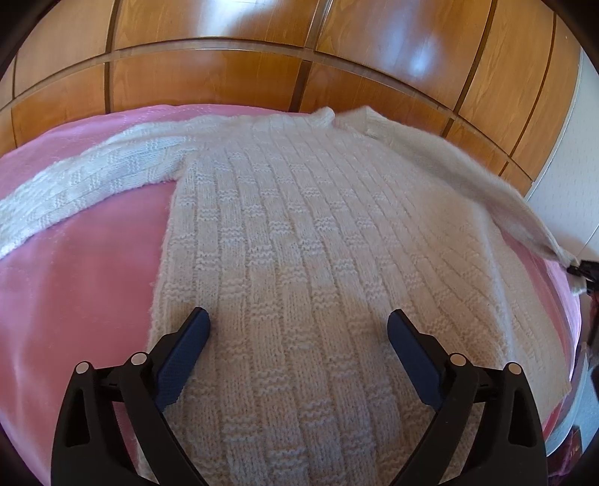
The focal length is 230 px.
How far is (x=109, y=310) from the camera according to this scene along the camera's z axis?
95 mm

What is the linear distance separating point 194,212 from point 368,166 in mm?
188

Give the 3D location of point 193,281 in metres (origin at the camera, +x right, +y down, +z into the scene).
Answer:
(-0.056, 0.019, 0.115)

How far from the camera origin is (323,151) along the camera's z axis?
24.1 cm

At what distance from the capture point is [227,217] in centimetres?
14.8

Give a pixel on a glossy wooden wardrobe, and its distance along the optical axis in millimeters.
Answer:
(262,56), 293 millimeters

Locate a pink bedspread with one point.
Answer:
(82, 269)

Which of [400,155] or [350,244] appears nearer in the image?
[350,244]

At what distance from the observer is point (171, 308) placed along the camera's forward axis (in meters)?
0.102

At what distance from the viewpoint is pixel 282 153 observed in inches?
8.61

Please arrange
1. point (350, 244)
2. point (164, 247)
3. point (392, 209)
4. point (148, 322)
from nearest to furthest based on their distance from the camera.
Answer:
1. point (148, 322)
2. point (164, 247)
3. point (350, 244)
4. point (392, 209)

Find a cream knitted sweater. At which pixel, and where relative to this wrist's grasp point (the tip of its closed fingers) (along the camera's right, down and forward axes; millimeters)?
(300,243), offset (1, -37, 13)

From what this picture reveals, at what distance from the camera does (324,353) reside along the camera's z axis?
0.331 feet

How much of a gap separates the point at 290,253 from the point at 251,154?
12.2cm

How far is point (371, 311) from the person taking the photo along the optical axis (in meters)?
0.118

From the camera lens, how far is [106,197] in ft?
0.499

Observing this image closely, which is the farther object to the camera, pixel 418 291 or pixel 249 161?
pixel 249 161

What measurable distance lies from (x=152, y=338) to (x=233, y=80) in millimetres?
410

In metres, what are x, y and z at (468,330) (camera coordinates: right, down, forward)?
(0.105, 0.052, 0.107)

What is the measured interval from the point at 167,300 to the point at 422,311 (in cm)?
14.4
